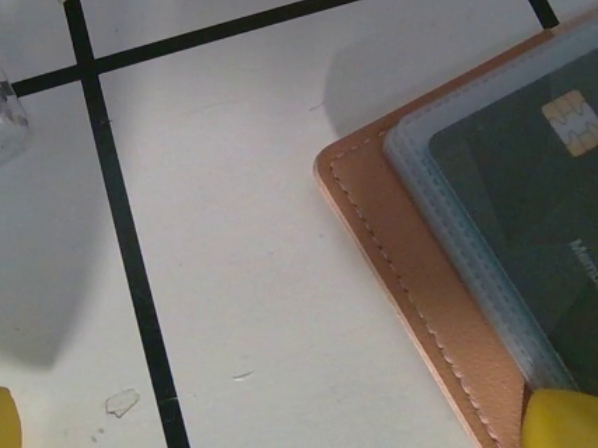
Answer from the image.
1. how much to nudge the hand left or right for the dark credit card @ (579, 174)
Right by 57 mm.
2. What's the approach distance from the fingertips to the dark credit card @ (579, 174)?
~26 mm.
